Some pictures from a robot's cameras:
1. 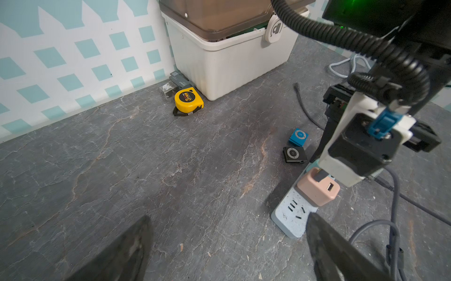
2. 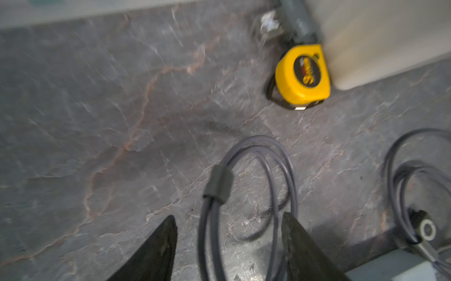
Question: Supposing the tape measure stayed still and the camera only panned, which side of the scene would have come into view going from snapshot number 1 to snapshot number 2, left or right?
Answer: left

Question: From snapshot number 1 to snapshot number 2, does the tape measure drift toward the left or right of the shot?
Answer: right

